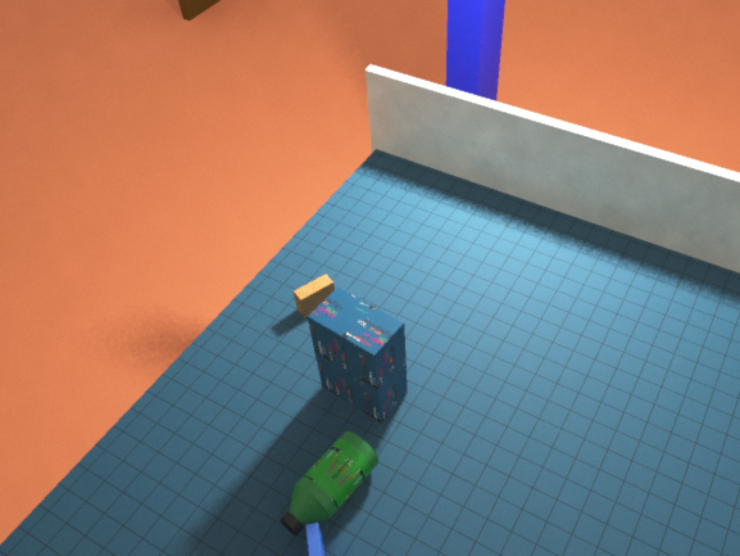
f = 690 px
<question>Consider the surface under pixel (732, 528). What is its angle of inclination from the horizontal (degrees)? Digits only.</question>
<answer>0</answer>
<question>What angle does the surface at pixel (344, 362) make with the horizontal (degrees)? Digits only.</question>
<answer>90</answer>
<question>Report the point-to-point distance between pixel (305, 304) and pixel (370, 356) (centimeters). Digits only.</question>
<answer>27.3</answer>
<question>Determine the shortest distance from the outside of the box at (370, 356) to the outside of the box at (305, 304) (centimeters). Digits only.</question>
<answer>11.4</answer>
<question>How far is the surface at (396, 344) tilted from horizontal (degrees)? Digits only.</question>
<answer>90</answer>
